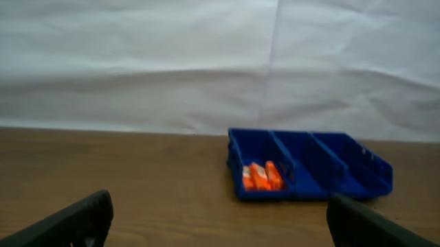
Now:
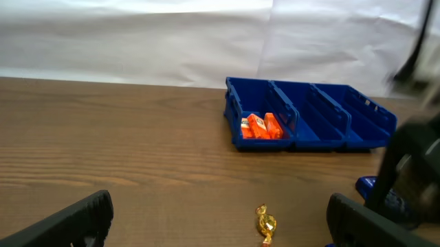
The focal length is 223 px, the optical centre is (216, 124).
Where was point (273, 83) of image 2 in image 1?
[272, 133]
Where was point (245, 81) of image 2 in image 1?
[246, 132]
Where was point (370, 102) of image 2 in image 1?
[366, 151]
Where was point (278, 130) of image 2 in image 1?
[278, 180]
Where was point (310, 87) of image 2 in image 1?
[308, 136]
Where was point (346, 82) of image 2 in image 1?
[343, 129]
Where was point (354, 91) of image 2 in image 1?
[350, 140]
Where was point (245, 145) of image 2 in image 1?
[246, 196]
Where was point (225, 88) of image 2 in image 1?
[227, 135]
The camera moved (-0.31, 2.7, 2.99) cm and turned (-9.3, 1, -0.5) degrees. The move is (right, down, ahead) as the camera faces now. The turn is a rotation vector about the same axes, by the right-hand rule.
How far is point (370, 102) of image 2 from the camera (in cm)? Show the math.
Same point in image 1: (366, 151)
Lens distortion: small
With the camera's turn undone = (366, 151) rotated by (9.3, -1, 0.5) degrees = (359, 116)
Shift in y = 116 − 102 = 14 px
Pixels from centre = 116 − 124 = -8 px
Depth = (focal length × move down − pixels from centre × move ahead) / shift = (223 × 2.7 − (-8) × 2.99) / 14 = (602.1 − (-23.92)) / 14 = 626.02 / 14 = 44.7 cm
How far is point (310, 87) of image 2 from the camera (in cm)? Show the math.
Same point in image 1: (308, 136)
Lens distortion: small
With the camera's turn undone = (308, 136) rotated by (9.3, -1, 0.5) degrees = (304, 101)
Shift in y = 101 − 87 = 14 px
Pixels from centre = 101 − 124 = -23 px
Depth = (focal length × move down − pixels from centre × move ahead) / shift = (223 × 2.7 − (-23) × 2.99) / 14 = (602.1 − (-68.77)) / 14 = 670.87 / 14 = 47.9 cm
